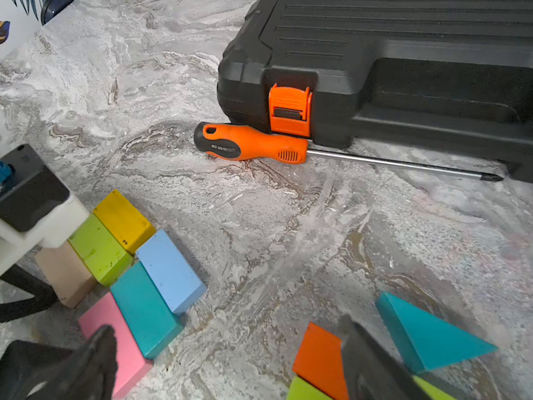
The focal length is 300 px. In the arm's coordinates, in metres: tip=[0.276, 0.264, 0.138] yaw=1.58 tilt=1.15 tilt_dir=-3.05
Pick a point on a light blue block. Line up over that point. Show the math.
Light blue block: pixel (177, 281)
Where the gripper would land: (268, 387)
Offset right in the picture ≈ -0.064 m
Offset up in the picture ≈ 0.063 m
Picture right, in the arm's axes = (cos(yaw), sin(yaw)) = (cos(1.58), sin(1.58)) = (-0.009, 1.000)
Picture up, in the arm's axes = (-sin(yaw), cos(yaw)) = (-1.000, -0.009)
Move = offset right * picture right + offset up * picture up = -0.064 * (-0.009, 1.000) + 0.063 * (-1.000, -0.009) = (-0.062, -0.065) m
New position = tip + move = (0.276, 0.264) + (-0.062, -0.065) = (0.214, 0.199) m
Distance to move = sqrt((-0.062)^2 + (-0.065)^2) = 0.090 m
Lined up to begin with (within 0.02 m)? 0.090 >= 0.02, so no
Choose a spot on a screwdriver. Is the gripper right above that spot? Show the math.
Screwdriver: pixel (236, 143)
Where the gripper would land: (268, 387)
Offset right in the picture ≈ -0.014 m
Offset up in the picture ≈ 0.172 m
Picture right, in the arm's axes = (cos(yaw), sin(yaw)) = (cos(1.58), sin(1.58)) = (-0.009, 1.000)
Picture up, in the arm's axes = (-sin(yaw), cos(yaw)) = (-1.000, -0.009)
Move = offset right * picture right + offset up * picture up = -0.014 * (-0.009, 1.000) + 0.172 * (-1.000, -0.009) = (-0.172, -0.016) m
New position = tip + move = (0.276, 0.264) + (-0.172, -0.016) = (0.104, 0.248) m
Distance to move = sqrt((-0.172)^2 + (-0.016)^2) = 0.173 m
Lined up (within 0.02 m)? 0.173 >= 0.02, so no
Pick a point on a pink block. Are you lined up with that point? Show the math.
Pink block: pixel (105, 315)
Where the gripper would land: (268, 387)
Offset right in the picture ≈ -0.119 m
Offset up in the picture ≈ 0.042 m
Picture right, in the arm's axes = (cos(yaw), sin(yaw)) = (cos(1.58), sin(1.58)) = (-0.009, 1.000)
Picture up, in the arm's axes = (-sin(yaw), cos(yaw)) = (-1.000, -0.009)
Move = offset right * picture right + offset up * picture up = -0.119 * (-0.009, 1.000) + 0.042 * (-1.000, -0.009) = (-0.041, -0.119) m
New position = tip + move = (0.276, 0.264) + (-0.041, -0.119) = (0.235, 0.145) m
Distance to move = sqrt((-0.041)^2 + (-0.119)^2) = 0.126 m
Lined up (within 0.02 m)? 0.126 >= 0.02, so no
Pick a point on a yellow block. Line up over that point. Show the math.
Yellow block: pixel (126, 223)
Where the gripper would land: (268, 387)
Offset right in the picture ≈ -0.118 m
Offset up in the picture ≈ 0.114 m
Picture right, in the arm's axes = (cos(yaw), sin(yaw)) = (cos(1.58), sin(1.58)) = (-0.009, 1.000)
Picture up, in the arm's axes = (-sin(yaw), cos(yaw)) = (-1.000, -0.009)
Move = offset right * picture right + offset up * picture up = -0.118 * (-0.009, 1.000) + 0.114 * (-1.000, -0.009) = (-0.113, -0.119) m
New position = tip + move = (0.276, 0.264) + (-0.113, -0.119) = (0.163, 0.145) m
Distance to move = sqrt((-0.113)^2 + (-0.119)^2) = 0.164 m
Lined up to begin with (within 0.02 m)? 0.164 >= 0.02, so no
